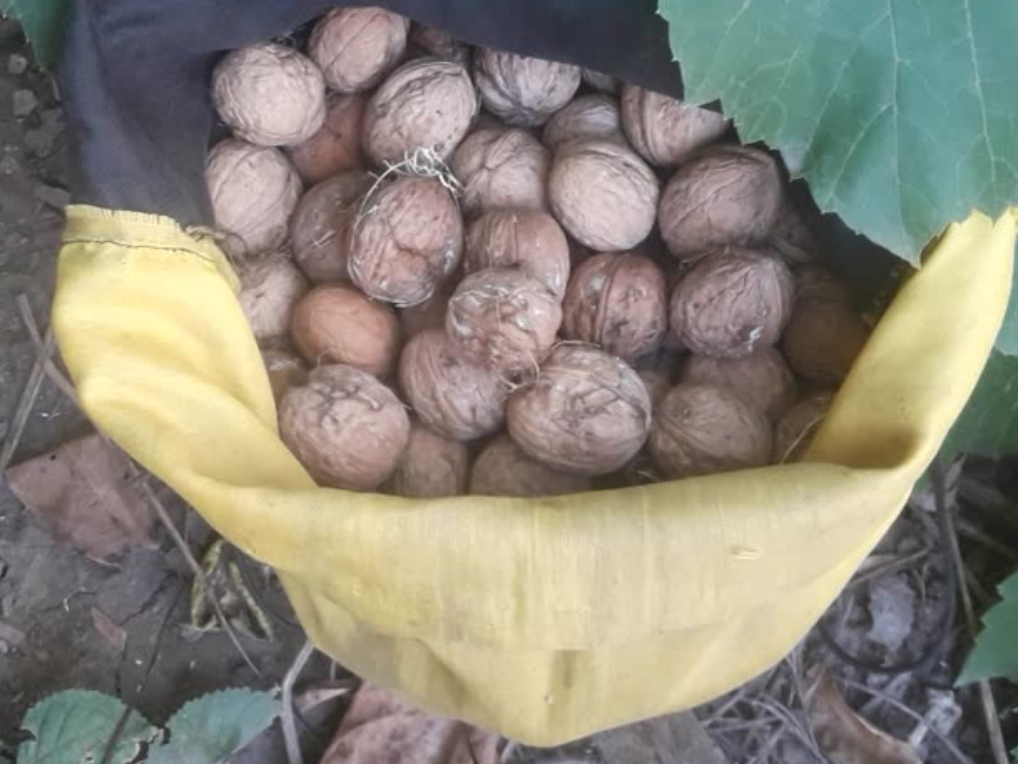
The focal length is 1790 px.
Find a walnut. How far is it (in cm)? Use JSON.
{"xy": [580, 412], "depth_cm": 46.5}
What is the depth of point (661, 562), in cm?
41.1
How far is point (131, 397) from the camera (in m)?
0.43
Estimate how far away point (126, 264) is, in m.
0.44
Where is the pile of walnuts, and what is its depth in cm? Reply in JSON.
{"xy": [515, 271], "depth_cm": 48.4}
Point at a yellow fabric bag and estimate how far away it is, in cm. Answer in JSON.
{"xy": [524, 565], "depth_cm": 41.0}
